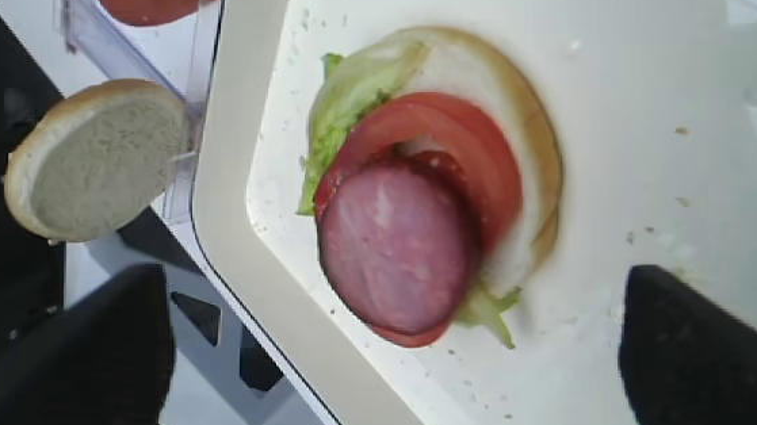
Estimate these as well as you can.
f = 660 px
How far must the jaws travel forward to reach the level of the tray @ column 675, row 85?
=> Something like 6.2 cm.
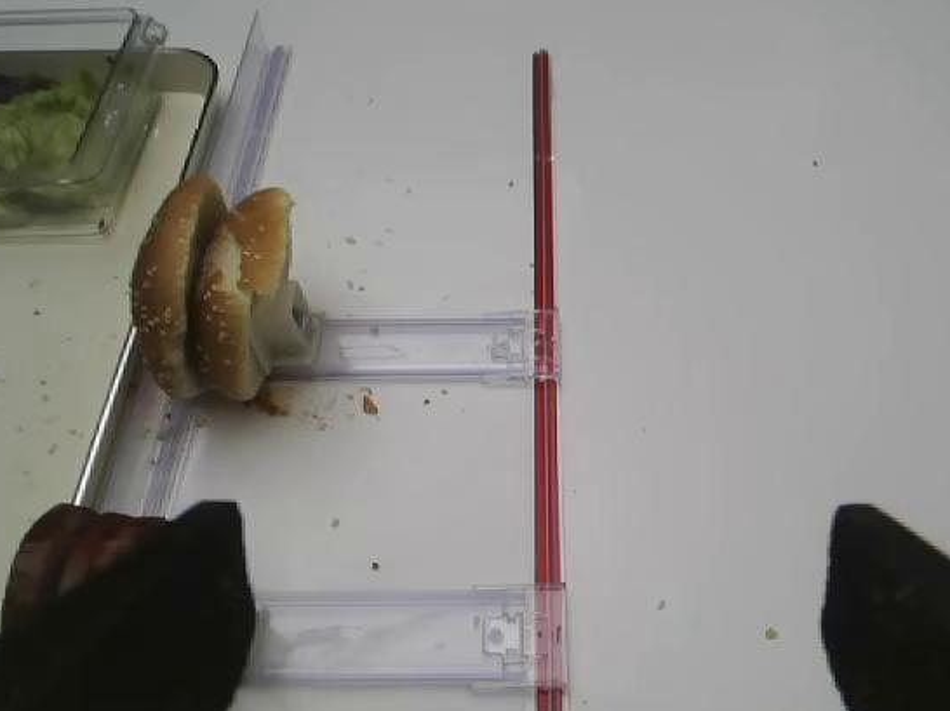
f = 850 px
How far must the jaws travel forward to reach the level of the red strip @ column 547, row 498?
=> Something like 21.1 cm.
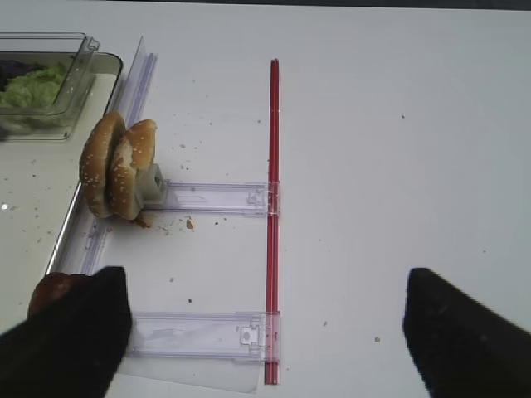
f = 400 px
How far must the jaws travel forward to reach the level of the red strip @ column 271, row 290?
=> Something like 19.6 cm.
